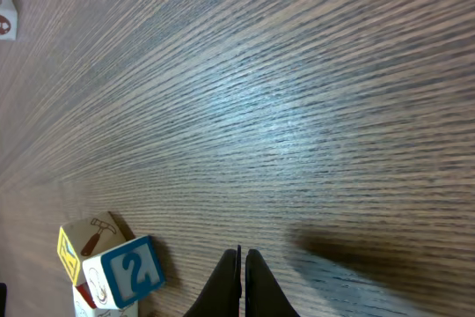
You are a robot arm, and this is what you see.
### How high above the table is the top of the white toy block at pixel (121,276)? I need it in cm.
3.0

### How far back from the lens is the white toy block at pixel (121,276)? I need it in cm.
14.8

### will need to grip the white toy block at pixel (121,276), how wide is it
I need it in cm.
3.8

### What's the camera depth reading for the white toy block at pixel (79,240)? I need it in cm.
17.1

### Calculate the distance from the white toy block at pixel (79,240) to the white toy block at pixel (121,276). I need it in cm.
4.4

